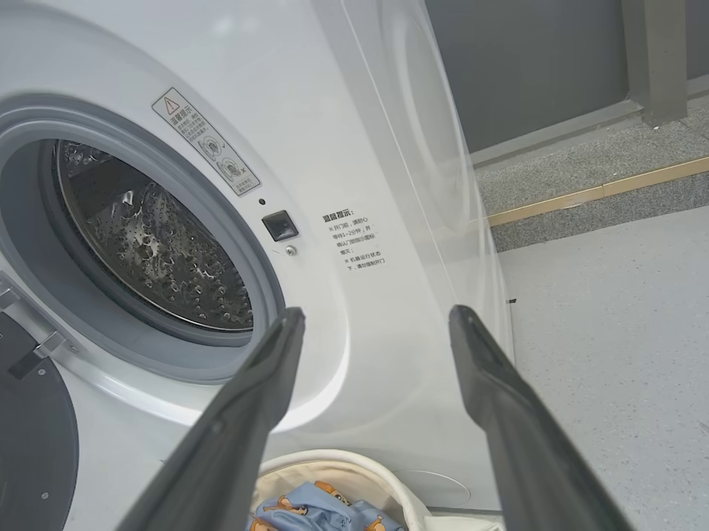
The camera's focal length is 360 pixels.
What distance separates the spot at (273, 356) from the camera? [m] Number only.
0.090

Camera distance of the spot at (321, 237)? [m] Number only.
0.276

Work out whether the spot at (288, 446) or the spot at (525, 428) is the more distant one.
spot at (288, 446)

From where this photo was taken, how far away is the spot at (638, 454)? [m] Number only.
0.475

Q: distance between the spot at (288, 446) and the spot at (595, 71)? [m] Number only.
1.282

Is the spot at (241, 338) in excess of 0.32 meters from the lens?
Yep

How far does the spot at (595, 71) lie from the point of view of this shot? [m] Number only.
1.050

